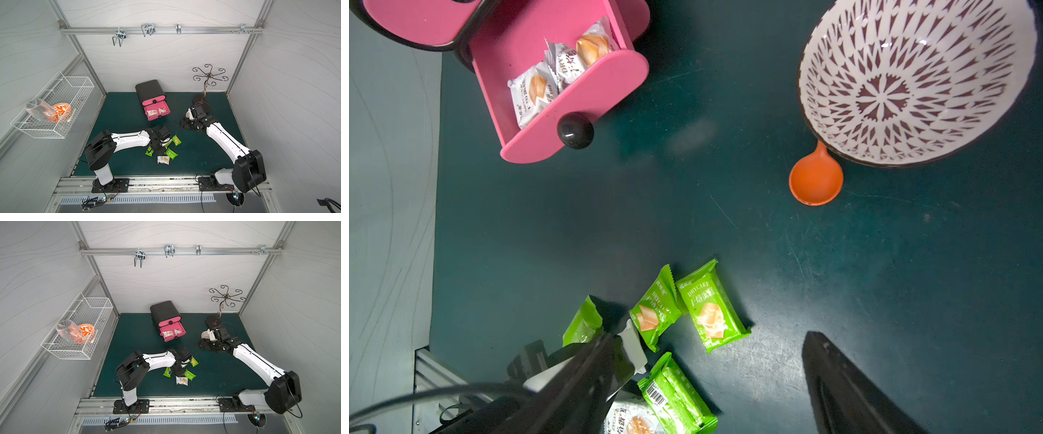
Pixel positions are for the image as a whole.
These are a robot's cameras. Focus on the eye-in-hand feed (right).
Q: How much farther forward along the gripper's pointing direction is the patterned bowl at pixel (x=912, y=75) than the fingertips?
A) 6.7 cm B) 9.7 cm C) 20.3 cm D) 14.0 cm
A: D
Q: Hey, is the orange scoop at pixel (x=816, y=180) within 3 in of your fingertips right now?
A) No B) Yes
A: A
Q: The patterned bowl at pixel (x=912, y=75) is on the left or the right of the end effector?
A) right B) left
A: A
